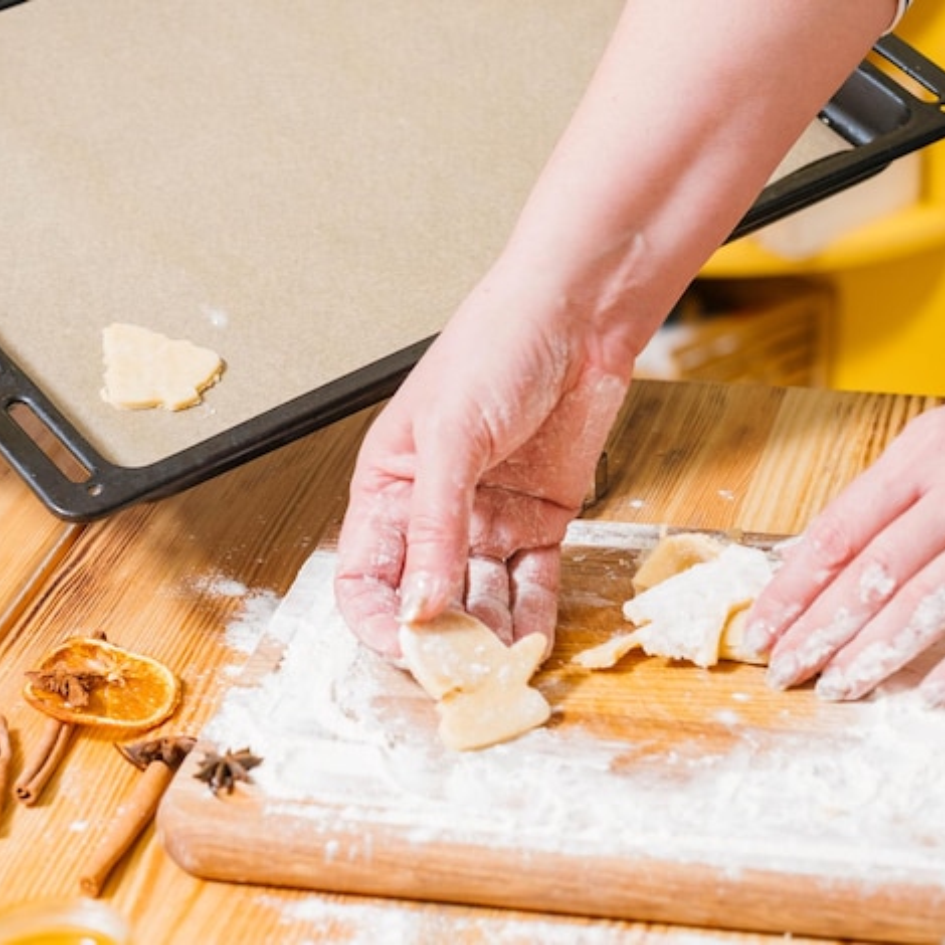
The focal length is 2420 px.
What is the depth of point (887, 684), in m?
1.027
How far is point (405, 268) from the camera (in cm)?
124.4
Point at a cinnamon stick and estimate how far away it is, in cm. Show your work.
Location: (125, 827)
Endpoints: (85, 893), (165, 765)
Size in pixels = sqrt((165 - 85)^2 + (893 - 765)^2) = 151 px
Physical size ≈ 6.5 cm
Depth = focal length * physical size / size in pixels = 2420 * 6.5 / 151 = 104.2 cm
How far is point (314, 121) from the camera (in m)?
1.346
